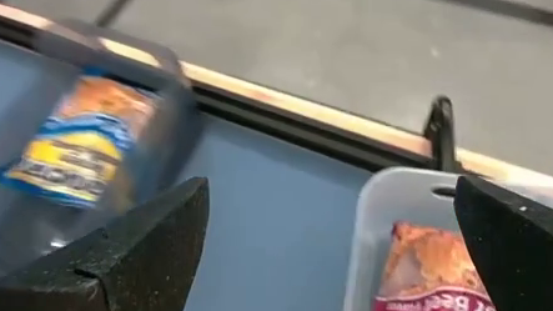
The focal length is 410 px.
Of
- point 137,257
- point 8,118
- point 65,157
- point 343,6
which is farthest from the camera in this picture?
point 343,6

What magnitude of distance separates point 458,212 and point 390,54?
1.327 m

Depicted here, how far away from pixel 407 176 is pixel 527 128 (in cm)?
113.6

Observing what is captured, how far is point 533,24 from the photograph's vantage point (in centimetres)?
129.3

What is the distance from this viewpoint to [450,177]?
0.727 ft

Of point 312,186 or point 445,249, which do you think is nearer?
point 445,249

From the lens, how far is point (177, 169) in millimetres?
339

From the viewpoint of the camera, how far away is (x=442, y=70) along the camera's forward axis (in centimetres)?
127.8

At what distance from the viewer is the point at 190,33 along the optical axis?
1534 millimetres

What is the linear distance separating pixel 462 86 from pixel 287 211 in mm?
1120

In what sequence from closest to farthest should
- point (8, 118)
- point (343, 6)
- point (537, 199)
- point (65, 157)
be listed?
point (537, 199)
point (65, 157)
point (8, 118)
point (343, 6)

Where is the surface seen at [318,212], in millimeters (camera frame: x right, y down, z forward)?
(32, 43, 311)

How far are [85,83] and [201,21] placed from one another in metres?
1.280

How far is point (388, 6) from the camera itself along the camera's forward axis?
142.8 cm

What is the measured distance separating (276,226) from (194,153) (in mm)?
96

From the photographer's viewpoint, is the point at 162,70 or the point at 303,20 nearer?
the point at 162,70

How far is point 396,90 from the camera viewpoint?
4.185ft

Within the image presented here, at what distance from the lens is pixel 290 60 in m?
1.399

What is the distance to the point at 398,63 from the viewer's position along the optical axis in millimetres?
1318

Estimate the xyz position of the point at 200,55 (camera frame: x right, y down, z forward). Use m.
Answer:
(-0.273, -0.361, 1.477)

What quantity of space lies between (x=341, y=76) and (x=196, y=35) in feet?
1.892

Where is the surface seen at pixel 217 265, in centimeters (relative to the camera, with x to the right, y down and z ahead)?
(-4.2, 8.0, 30.8)
